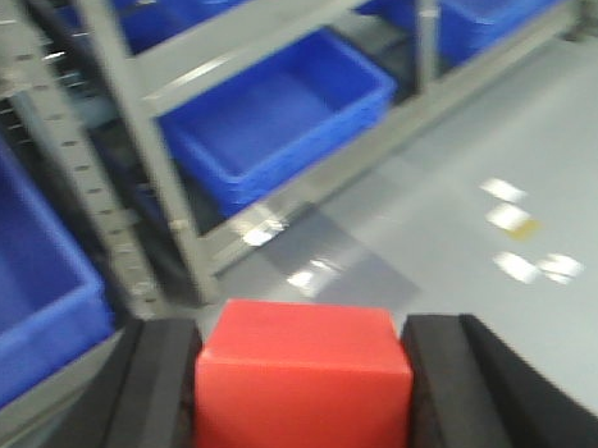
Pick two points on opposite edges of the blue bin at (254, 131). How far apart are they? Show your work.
Real size ≈ 43.8 cm
Opposite edges: (189, 170), (370, 63)
Size in the image = √((370 - 189)² + (170 - 63)²) = 210 px
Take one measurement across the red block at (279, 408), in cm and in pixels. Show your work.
Real size ≈ 3.4 cm
Opposite edges: (196, 408), (407, 410)
Size in the image = √((407 - 196)² + (410 - 408)²) = 211 px
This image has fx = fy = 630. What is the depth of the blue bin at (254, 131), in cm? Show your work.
Distance = focal length · real size / size in the image = 630 · 43.8 / 210 = 131.4 cm
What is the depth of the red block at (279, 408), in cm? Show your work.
Distance = focal length · real size / size in the image = 630 · 3.4 / 211 = 10.2 cm
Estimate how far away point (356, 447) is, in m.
0.104
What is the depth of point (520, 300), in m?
1.181
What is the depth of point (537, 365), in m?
1.127
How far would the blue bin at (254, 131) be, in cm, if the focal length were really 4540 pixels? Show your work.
Distance = focal length · real size / size in the image = 4540 · 43.8 / 210 = 946.9 cm
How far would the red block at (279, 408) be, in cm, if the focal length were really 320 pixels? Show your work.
Distance = focal length · real size / size in the image = 320 · 3.4 / 211 = 5.2 cm
